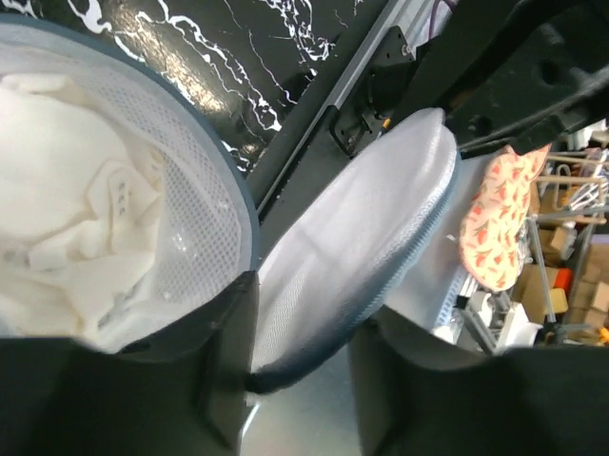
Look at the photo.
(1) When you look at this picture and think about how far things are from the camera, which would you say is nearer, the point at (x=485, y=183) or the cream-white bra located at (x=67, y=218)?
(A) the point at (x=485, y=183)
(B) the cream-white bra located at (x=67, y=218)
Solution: (B) the cream-white bra located at (x=67, y=218)
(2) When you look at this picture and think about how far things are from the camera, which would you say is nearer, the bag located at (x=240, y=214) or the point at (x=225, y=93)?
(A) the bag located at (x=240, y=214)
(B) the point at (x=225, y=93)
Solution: (A) the bag located at (x=240, y=214)
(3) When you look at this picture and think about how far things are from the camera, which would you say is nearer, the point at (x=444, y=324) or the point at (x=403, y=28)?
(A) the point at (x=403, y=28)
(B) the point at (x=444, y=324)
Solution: (A) the point at (x=403, y=28)
